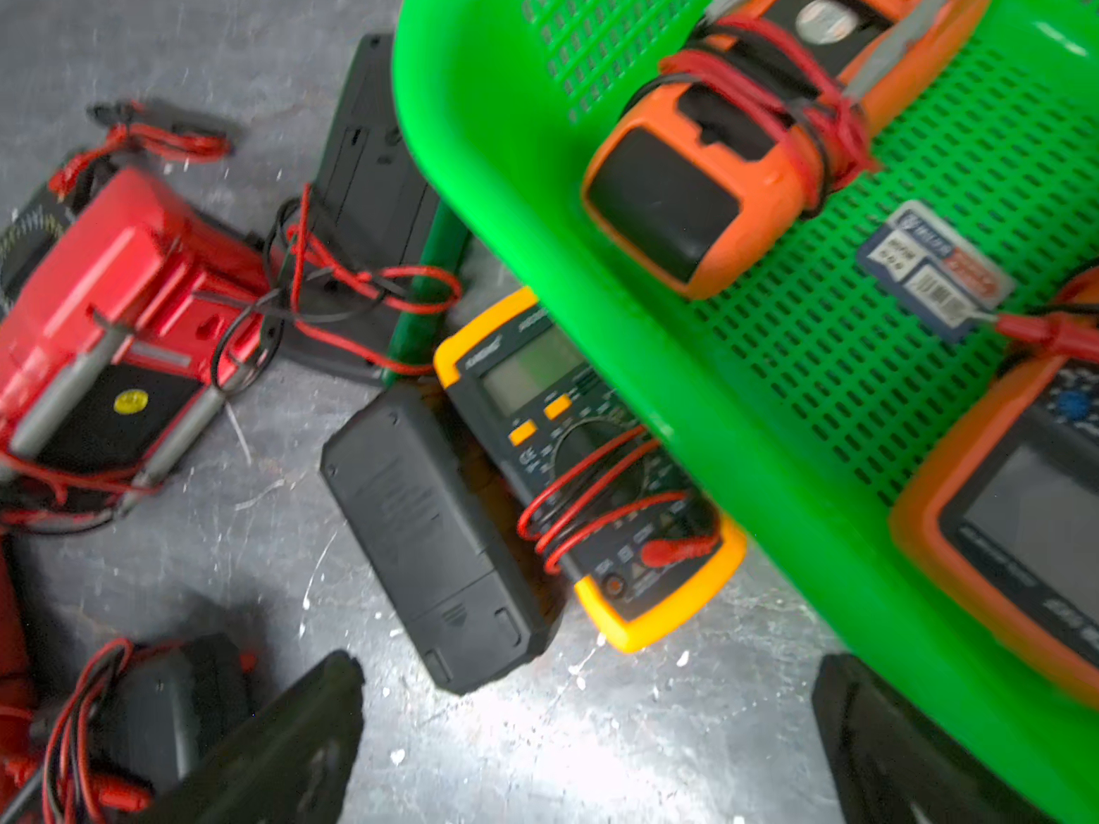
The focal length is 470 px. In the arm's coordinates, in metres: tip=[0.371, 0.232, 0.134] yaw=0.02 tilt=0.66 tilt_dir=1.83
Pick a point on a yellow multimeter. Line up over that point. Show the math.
Yellow multimeter: at (532, 388)
Spot straight below the gripper: (641, 593)
Gap right in the image ≈ -0.046 m
Gap up in the image ≈ 0.073 m
Image right, in the arm's axes = (cos(yaw), sin(yaw)) = (cos(0.02), sin(0.02)) = (1.000, 0.020)
Image up, in the arm's axes = (-sin(yaw), cos(yaw)) = (-0.020, 1.000)
Move = gap right × image right + gap up × image up = -0.046 × (1.000, 0.020) + 0.073 × (-0.020, 1.000) = (-0.047, 0.072) m
Target = tip + move = (0.371, 0.232) + (-0.047, 0.072) = (0.324, 0.304) m
Length of the move = √((-0.047)² + 0.072²) = 0.086 m
Lined up before moving (within 0.02 m)? 0.086 ≥ 0.02, so no
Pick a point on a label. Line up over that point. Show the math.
Label: at (933, 267)
Spot straight below the gripper: (641, 593)
Gap right in the image ≈ 0.122 m
Gap up in the image ≈ 0.123 m
Image right, in the arm's axes = (cos(yaw), sin(yaw)) = (cos(0.02), sin(0.02)) = (1.000, 0.020)
Image up, in the arm's axes = (-sin(yaw), cos(yaw)) = (-0.020, 1.000)
Move = gap right × image right + gap up × image up = 0.122 × (1.000, 0.020) + 0.123 × (-0.020, 1.000) = (0.120, 0.125) m
Target = tip + move = (0.371, 0.232) + (0.120, 0.125) = (0.491, 0.357) m
Length of the move = √(0.120² + 0.125²) = 0.173 m
Lined up before moving (within 0.02 m)? 0.173 ≥ 0.02, so no
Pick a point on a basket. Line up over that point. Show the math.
Basket: at (474, 125)
Spot straight below the gripper: (641, 593)
Gap right in the image ≈ -0.052 m
Gap up in the image ≈ 0.148 m
Image right, in the arm's axes = (cos(yaw), sin(yaw)) = (cos(0.02), sin(0.02)) = (1.000, 0.020)
Image up, in the arm's axes = (-sin(yaw), cos(yaw)) = (-0.020, 1.000)
Move = gap right × image right + gap up × image up = -0.052 × (1.000, 0.020) + 0.148 × (-0.020, 1.000) = (-0.055, 0.147) m
Target = tip + move = (0.371, 0.232) + (-0.055, 0.147) = (0.316, 0.379) m
Length of the move = √((-0.055)² + 0.147²) = 0.157 m
Lined up before moving (within 0.02 m)? 0.157 ≥ 0.02, so no
